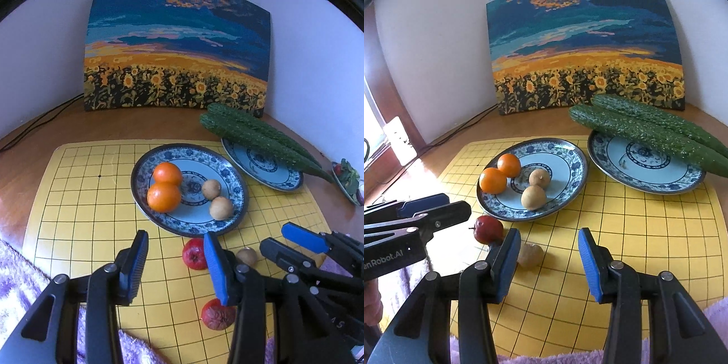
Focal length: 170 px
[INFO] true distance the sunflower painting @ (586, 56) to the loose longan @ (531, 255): 40.8 centimetres
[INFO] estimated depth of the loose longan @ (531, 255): 13.6 centimetres
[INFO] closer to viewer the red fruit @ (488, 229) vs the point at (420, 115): the red fruit @ (488, 229)
